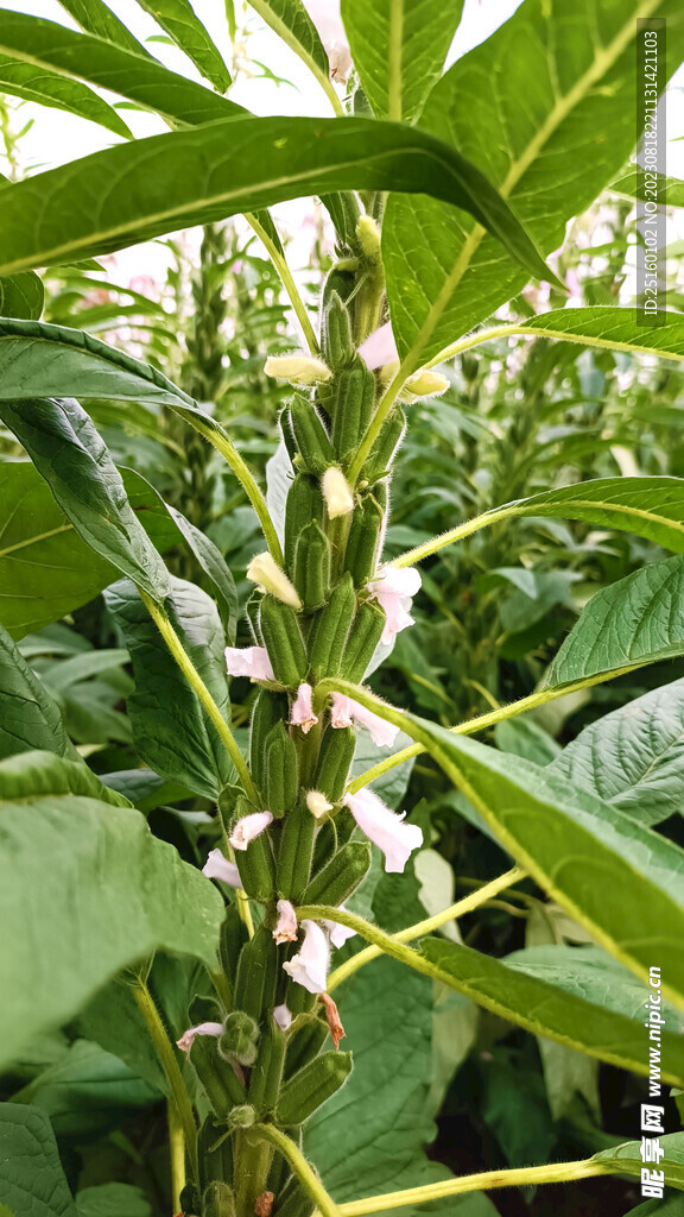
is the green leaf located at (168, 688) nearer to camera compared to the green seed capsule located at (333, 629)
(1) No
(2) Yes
1
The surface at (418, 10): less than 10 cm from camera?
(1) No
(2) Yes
1
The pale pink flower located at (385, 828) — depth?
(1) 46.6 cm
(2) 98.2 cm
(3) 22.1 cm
3
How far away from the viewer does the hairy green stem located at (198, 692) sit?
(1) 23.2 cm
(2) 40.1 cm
1
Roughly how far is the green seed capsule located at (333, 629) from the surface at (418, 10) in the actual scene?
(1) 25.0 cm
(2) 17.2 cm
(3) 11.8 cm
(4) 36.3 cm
3
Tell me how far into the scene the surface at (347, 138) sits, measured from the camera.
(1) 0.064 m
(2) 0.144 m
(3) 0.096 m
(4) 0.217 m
2
